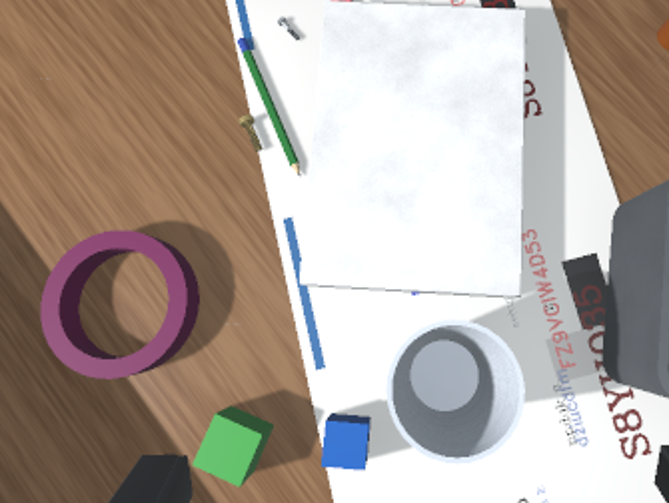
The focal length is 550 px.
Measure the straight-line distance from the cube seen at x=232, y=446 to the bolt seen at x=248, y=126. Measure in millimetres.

224 millimetres

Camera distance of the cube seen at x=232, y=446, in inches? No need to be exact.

15 inches

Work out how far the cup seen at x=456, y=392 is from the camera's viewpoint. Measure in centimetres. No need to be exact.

38 centimetres

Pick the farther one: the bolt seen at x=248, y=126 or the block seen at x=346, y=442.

the bolt

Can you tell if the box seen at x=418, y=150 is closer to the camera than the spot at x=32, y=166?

yes

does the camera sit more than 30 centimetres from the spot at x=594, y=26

yes

